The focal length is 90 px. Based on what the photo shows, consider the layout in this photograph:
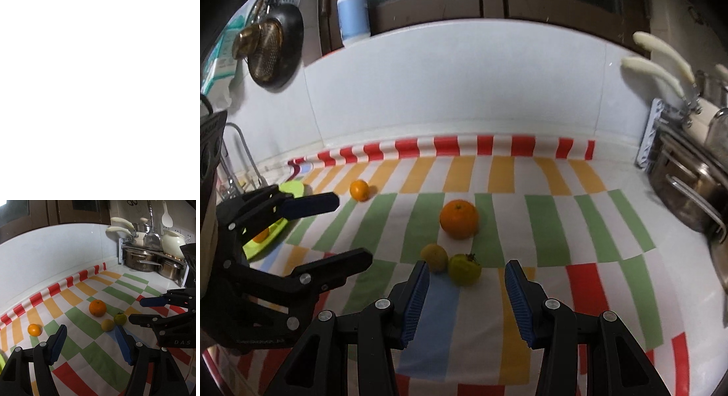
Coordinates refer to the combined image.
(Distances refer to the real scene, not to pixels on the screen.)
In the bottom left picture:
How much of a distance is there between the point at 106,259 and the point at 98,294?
0.878 ft

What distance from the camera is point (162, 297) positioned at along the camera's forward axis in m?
0.136

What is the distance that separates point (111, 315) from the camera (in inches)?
8.72

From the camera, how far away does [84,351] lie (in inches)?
5.95

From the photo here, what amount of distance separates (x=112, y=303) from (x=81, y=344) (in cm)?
13.7

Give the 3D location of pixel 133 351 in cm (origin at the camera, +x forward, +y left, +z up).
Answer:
(6.7, -3.2, -4.5)

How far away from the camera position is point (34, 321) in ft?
0.686

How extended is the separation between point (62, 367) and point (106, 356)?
0.277 ft

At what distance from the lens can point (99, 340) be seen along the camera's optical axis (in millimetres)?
171

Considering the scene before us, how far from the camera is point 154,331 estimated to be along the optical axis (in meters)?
0.090

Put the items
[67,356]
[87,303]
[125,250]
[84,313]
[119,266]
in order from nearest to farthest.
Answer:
1. [67,356]
2. [84,313]
3. [87,303]
4. [125,250]
5. [119,266]

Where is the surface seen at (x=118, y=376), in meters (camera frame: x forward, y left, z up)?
(0.109, -0.037, -0.128)

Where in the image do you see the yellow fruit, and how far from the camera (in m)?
(107, 324), 0.179 m

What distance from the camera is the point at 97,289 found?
319 millimetres

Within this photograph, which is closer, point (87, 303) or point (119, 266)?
point (87, 303)

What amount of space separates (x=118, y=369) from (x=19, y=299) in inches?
13.20

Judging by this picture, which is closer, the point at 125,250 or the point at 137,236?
the point at 137,236

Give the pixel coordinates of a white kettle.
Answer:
(172, 243)

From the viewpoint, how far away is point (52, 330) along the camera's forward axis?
0.626ft
